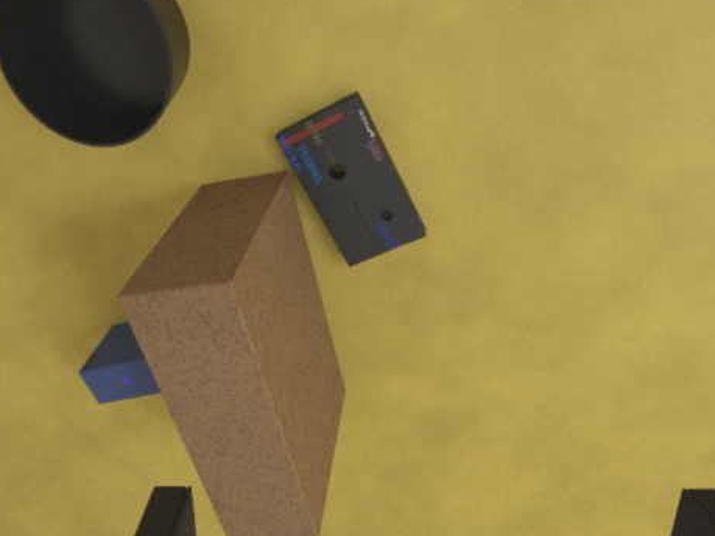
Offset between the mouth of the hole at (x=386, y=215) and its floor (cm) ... 0.3
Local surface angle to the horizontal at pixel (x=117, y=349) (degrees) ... 90
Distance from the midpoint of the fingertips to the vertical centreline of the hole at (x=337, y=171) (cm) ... 5.6
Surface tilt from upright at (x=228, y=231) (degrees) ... 0
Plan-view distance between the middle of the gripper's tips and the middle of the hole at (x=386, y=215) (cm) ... 5.9
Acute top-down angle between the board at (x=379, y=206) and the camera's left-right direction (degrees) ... 63
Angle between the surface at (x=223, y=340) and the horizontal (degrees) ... 0
